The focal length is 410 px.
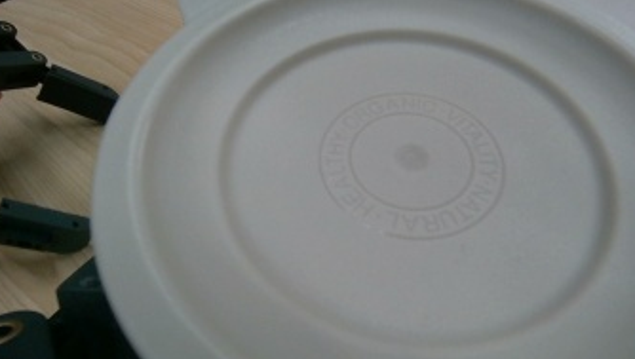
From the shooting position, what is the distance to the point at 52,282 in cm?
20.5

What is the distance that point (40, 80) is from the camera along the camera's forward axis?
25.3 centimetres

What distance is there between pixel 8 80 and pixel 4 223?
0.10 meters

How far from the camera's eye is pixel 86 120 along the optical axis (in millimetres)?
281

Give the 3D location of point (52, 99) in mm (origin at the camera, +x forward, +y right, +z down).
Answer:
(256, -157, -47)

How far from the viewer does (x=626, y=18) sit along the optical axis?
17.8 centimetres

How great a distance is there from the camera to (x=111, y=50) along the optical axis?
13.13 inches

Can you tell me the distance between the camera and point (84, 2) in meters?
0.39

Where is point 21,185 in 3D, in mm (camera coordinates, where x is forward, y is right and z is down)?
(248, -170, 4)

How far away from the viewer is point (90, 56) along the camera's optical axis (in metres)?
0.33

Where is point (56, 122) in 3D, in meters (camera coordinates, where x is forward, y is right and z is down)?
(0.282, -0.171, -0.037)

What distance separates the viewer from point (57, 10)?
1.256ft

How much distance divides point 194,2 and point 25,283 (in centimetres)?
16.2

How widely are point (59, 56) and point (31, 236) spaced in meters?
0.20

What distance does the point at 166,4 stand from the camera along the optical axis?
1.228ft
